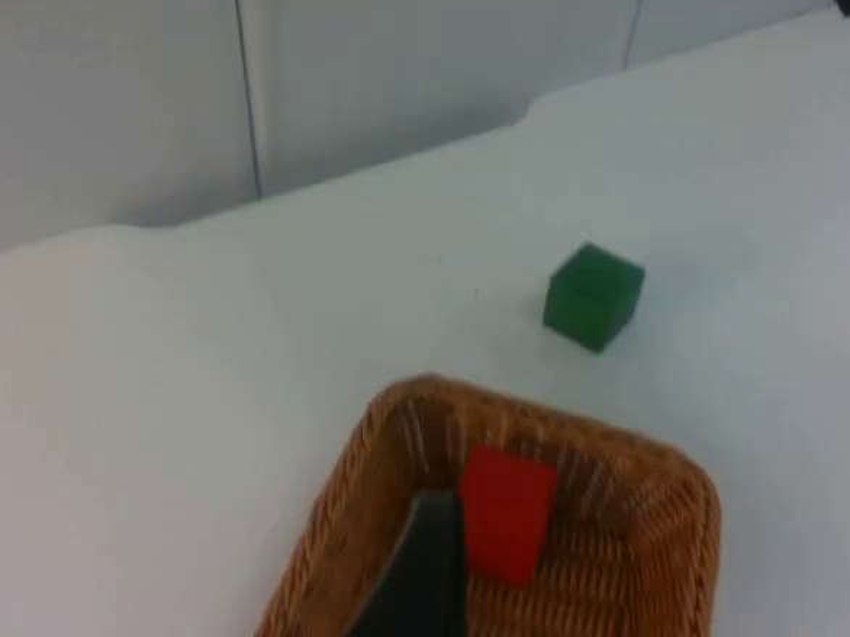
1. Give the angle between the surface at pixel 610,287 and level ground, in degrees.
1
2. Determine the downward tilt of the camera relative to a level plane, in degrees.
45
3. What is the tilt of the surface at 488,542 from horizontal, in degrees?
88
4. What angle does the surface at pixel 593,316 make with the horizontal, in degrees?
88
